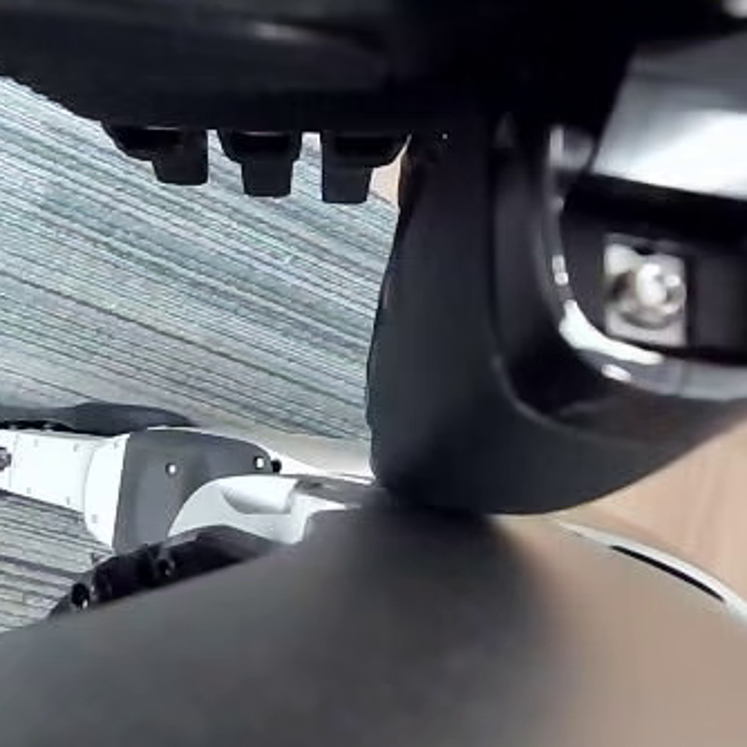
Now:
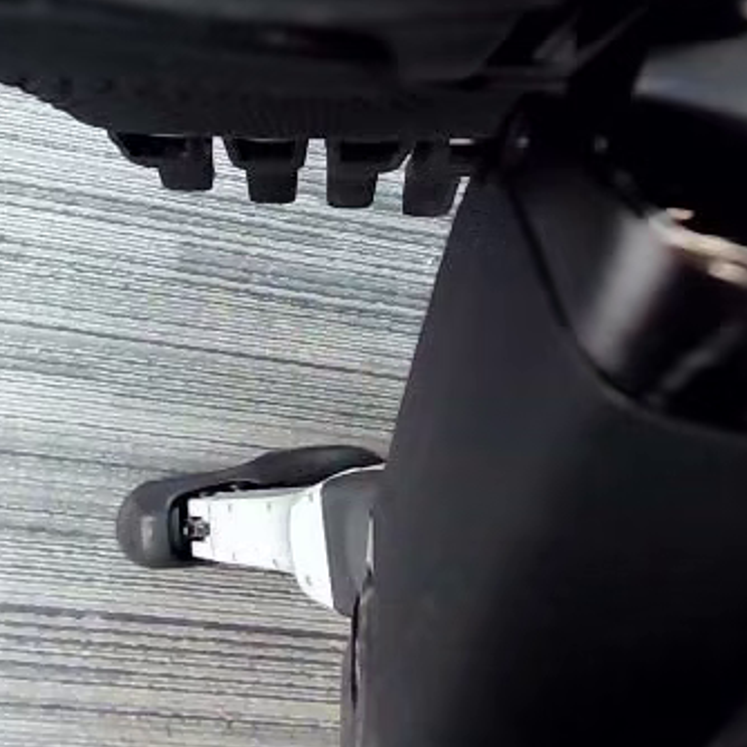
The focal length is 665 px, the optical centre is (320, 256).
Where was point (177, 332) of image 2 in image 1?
[25, 267]
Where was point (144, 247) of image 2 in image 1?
[11, 176]
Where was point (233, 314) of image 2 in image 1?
[88, 263]
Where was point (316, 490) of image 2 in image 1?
[122, 439]
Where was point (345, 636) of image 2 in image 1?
hidden
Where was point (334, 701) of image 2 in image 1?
hidden
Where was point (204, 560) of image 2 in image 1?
out of view
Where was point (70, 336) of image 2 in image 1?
out of view
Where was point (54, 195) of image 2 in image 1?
out of view
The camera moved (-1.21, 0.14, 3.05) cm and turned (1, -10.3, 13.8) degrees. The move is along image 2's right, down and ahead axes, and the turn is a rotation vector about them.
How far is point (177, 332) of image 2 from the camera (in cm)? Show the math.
In image 1: (25, 267)
Lens distortion: small
Without the rotation = (25, 267) rotated by (-1, 10.3, -13.8) degrees = (169, 330)
Parallax in x = 169 - 177 = -8 px, too small to triangulate
Depth by eye ~ 48.1 cm
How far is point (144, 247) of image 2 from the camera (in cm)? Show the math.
In image 1: (11, 176)
Lens distortion: small
Without the rotation = (11, 176) rotated by (-1, 10.3, -13.8) degrees = (138, 250)
Parallax in x = 138 - 144 = -6 px, too small to triangulate
Depth by eye ~ 48.6 cm
